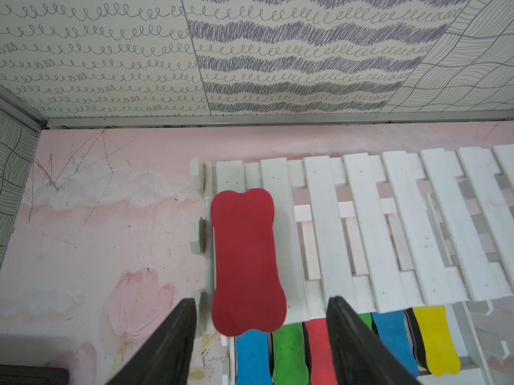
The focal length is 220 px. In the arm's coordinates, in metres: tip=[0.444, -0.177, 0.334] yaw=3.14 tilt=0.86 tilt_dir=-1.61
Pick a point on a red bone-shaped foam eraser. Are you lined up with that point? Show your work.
Red bone-shaped foam eraser: at (243, 253)
Spot straight below the gripper: (260, 306)
Offset right in the picture ~ -0.009 m
Offset up in the picture ~ 0.024 m
Picture right, in the arm's axes = (cos(yaw), sin(yaw)) = (cos(3.14), sin(3.14)) = (-1.000, 0.002)
Picture up, in the arm's axes = (-sin(yaw), cos(yaw)) = (-0.002, -1.000)
Move = offset right * picture right + offset up * picture up = -0.009 * (-1.000, 0.002) + 0.024 * (-0.002, -1.000) = (0.009, -0.024) m
Target = tip + move = (0.444, -0.177) + (0.009, -0.024) = (0.453, -0.201) m
Distance to move = sqrt(0.009**2 + (-0.024)**2) = 0.026 m
Lined up (within 0.02 m)? 0.026 >= 0.02, so no
